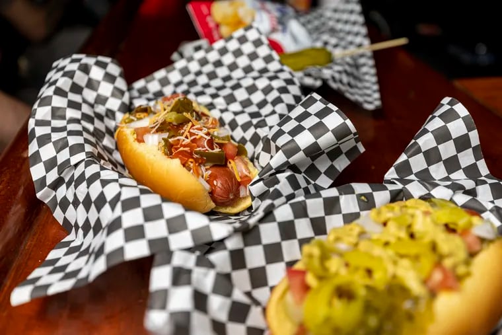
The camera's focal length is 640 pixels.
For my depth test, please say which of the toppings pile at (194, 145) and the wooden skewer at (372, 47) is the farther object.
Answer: wooden skewer
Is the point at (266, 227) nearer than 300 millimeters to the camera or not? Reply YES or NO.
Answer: NO
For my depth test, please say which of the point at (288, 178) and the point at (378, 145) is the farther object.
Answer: point at (378, 145)
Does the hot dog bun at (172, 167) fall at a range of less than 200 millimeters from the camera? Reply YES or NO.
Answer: NO
